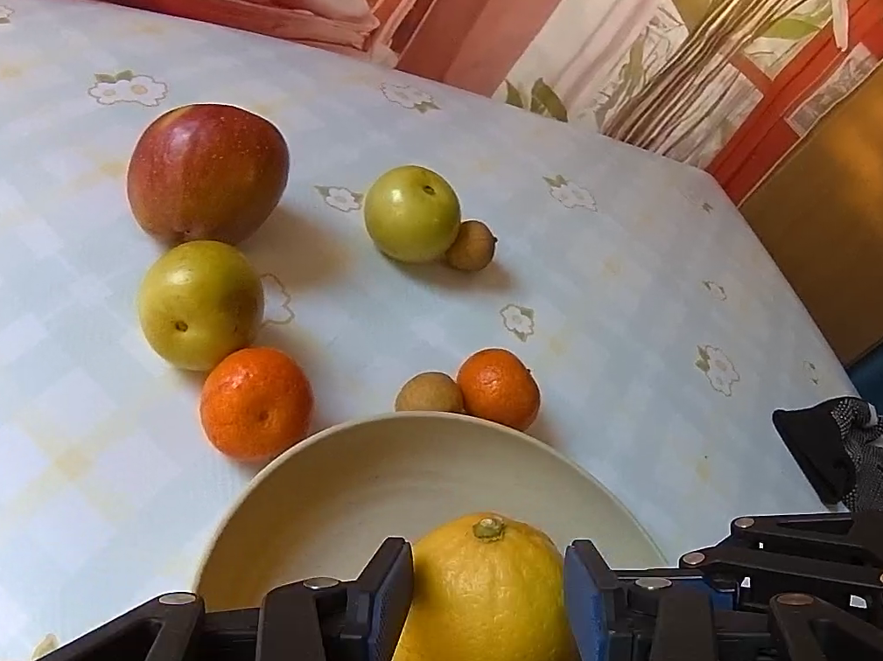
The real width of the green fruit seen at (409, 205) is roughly five centimetres.
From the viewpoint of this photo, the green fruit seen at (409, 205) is twenty-nine centimetres away.
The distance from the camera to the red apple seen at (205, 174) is twenty-two centimetres.
